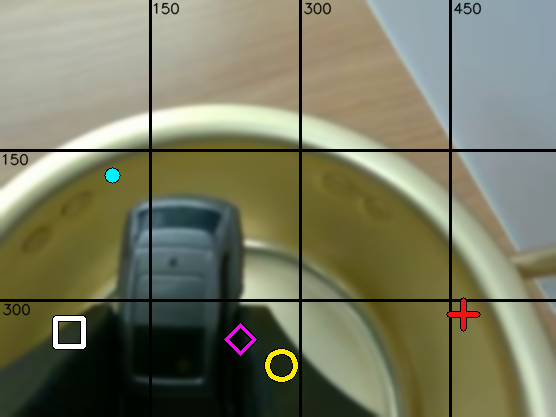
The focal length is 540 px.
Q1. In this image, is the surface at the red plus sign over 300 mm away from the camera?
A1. No

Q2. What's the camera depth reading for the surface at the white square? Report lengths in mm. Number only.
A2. 98

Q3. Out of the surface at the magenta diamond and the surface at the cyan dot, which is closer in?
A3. surface at the magenta diamond

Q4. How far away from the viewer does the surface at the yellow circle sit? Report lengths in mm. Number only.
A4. 86

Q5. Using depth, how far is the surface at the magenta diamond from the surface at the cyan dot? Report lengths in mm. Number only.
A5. 75

